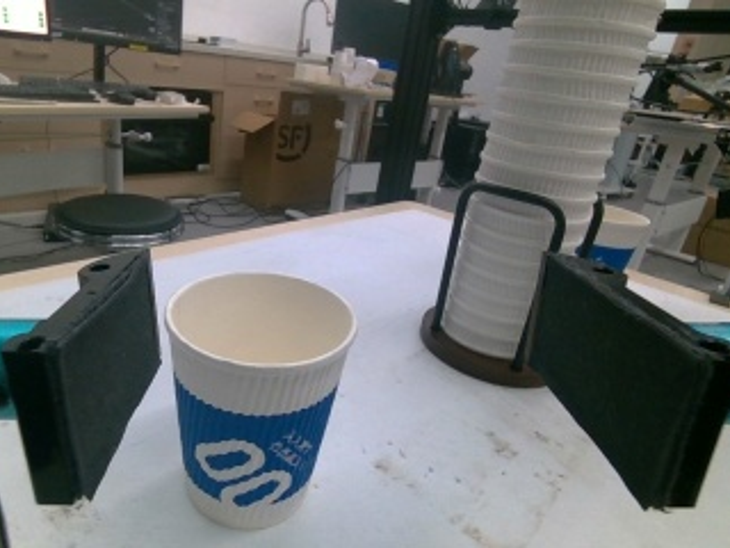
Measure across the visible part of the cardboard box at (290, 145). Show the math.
Physical size ≈ 62.4 cm
Endpoints: (286, 92), (295, 206)
Size in the image = √((295 - 286)² + (206 - 92)²) = 114 px
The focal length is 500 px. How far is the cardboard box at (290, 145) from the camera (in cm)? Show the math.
Distance from the camera = focal length · physical size / size in the image = 500 · 62.4 / 114 = 273.7 cm
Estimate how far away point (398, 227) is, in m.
0.653
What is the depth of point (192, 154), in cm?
287.8
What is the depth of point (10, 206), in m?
2.225
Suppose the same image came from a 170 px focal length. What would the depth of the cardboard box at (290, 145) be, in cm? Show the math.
Distance from the camera = focal length · physical size / size in the image = 170 · 62.4 / 114 = 93.1 cm
